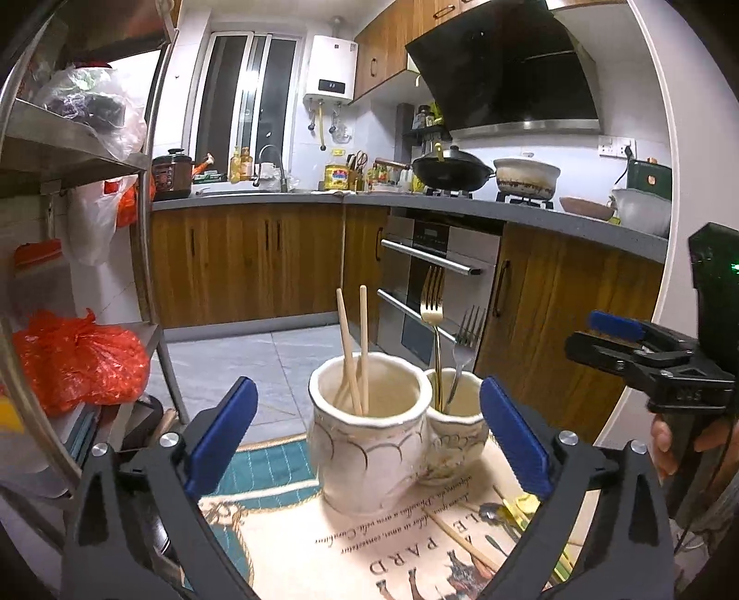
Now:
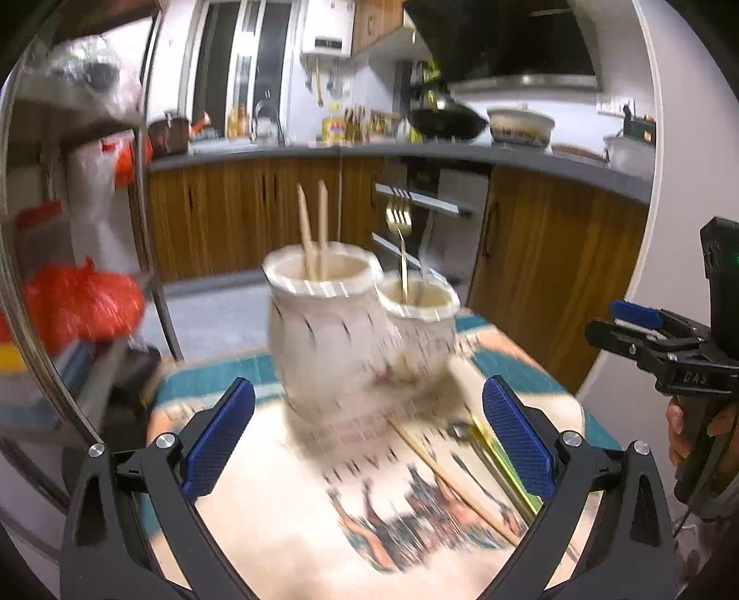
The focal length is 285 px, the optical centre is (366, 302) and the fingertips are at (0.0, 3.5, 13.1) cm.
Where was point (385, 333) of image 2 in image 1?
[429, 439]
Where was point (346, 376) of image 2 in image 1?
[392, 485]
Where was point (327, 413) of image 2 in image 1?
[369, 512]
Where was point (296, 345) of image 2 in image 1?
[345, 459]
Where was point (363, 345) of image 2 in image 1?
[412, 459]
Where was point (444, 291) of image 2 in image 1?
[475, 383]
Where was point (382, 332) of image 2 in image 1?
[426, 440]
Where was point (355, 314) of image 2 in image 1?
[407, 436]
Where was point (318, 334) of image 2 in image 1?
[370, 454]
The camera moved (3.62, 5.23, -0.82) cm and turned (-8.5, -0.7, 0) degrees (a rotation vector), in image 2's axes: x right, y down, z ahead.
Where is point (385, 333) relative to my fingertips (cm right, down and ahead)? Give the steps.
In image 1: (429, 439)
Lens distortion: too large to triangulate
Estimated depth ≈ 21.7 cm
Right of the camera = (x − centre x) × depth / focal length = (385 − 366) × 21.7 / 285 = 1.4 cm
Down from the camera = (y − centre y) × depth / focal length = (333 − 302) × 21.7 / 285 = 2.4 cm
From the fingertips = (right, down, depth) − fingertips = (1.4, 2.4, 21.7) − (0.0, 3.5, 13.1) = (1.4, -1.1, 8.6) cm
Would closing now pinch that exact spot? no
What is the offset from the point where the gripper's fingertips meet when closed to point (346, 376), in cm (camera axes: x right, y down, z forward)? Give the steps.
In image 1: (392, 485)
Lens distortion: too large to triangulate
Estimated depth ≈ 19.8 cm
Right of the camera ≈ -1.4 cm
Down from the camera ≈ 5.3 cm
From the fingertips = (right, down, depth) − fingertips = (-1.4, 5.3, 19.8) − (0.0, 3.5, 13.1) = (-1.4, 1.8, 6.7) cm
Would closing now pinch that exact spot? no
